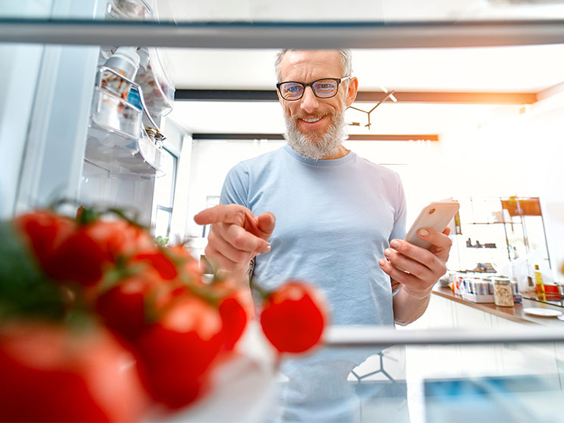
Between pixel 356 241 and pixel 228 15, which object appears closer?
pixel 228 15

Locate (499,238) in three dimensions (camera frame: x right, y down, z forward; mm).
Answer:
(2184, 277, 2961)

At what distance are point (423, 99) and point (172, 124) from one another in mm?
3087

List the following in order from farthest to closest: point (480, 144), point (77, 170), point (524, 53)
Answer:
point (480, 144) → point (524, 53) → point (77, 170)

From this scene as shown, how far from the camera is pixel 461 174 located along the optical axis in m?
3.97

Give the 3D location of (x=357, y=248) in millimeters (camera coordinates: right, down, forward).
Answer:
(206, 102, 813)

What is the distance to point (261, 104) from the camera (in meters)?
3.45

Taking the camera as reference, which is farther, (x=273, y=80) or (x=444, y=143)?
(x=444, y=143)

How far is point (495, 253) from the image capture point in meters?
3.03

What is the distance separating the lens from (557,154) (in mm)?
2643

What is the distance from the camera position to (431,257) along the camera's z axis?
613 millimetres

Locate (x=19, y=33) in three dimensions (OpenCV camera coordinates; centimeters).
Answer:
(-18, -12, 21)

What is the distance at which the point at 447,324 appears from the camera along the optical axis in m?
2.67

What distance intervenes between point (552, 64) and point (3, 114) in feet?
11.9

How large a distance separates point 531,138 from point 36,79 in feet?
12.8

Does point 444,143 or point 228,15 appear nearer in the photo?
point 228,15

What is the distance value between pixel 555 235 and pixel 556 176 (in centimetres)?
54

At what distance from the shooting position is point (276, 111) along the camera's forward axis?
3.61m

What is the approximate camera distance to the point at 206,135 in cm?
445

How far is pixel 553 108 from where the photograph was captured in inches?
111

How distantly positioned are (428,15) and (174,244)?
10.1 inches

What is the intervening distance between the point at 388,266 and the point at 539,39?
497 millimetres

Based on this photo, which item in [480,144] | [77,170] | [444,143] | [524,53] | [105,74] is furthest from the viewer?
[444,143]
